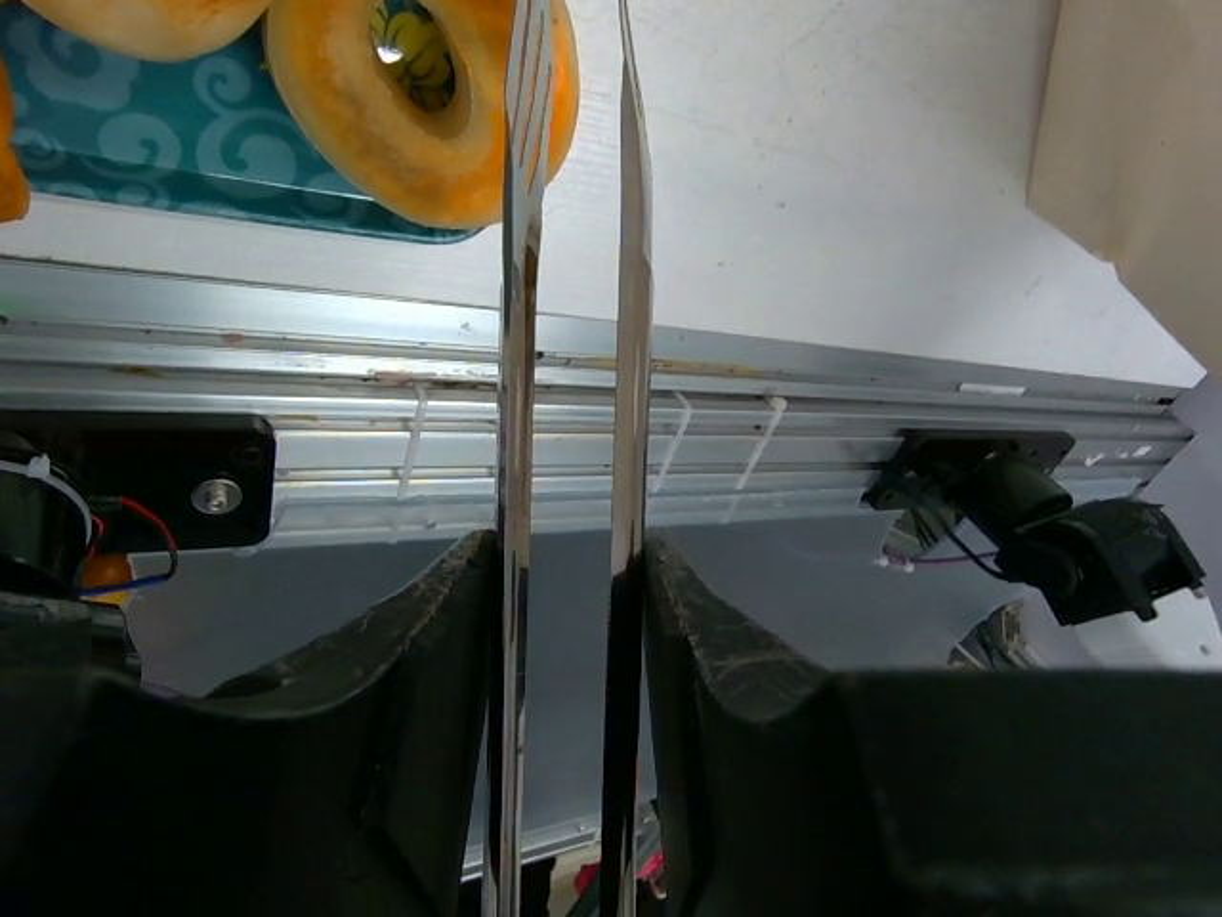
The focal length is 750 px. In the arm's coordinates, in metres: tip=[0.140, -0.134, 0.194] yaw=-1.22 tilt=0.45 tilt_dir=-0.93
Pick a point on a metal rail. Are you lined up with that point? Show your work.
Metal rail: at (764, 383)
Where the gripper would land: (569, 550)
Error right in the image ~ 0.198 m
Error up in the image ~ -0.151 m (measured in the arm's xy plane; from this camera angle, the point appears above the landing spot)
Image right, in the arm's axes = (cos(yaw), sin(yaw)) = (cos(-1.22), sin(-1.22)) = (0.344, -0.939)
Image up, in the arm's axes = (-sin(yaw), cos(yaw)) = (0.939, 0.344)
Move = error right * image right + error up * image up = 0.198 * (0.344, -0.939) + (-0.151) * (0.939, 0.344) = (-0.074, -0.238) m
Goal = tip + move = (0.140, -0.134) + (-0.074, -0.238) = (0.066, -0.372) m
Length of the move = sqrt((-0.074)**2 + (-0.238)**2) = 0.249 m
Lined up (within 0.02 m)? 0.249 >= 0.02, so no
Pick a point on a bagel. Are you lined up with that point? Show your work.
Bagel: at (344, 115)
Where the gripper would land: (569, 550)
Error right in the image ~ -0.008 m
Error up in the image ~ 0.042 m
Image right, in the arm's axes = (cos(yaw), sin(yaw)) = (cos(-1.22), sin(-1.22)) = (0.344, -0.939)
Image up, in the arm's axes = (-sin(yaw), cos(yaw)) = (0.939, 0.344)
Move = error right * image right + error up * image up = -0.008 * (0.344, -0.939) + 0.042 * (0.939, 0.344) = (0.037, 0.022) m
Goal = tip + move = (0.140, -0.134) + (0.037, 0.022) = (0.177, -0.112) m
Length of the move = sqrt(0.037**2 + 0.022**2) = 0.043 m
Lined up (within 0.02 m)? 0.043 >= 0.02, so no
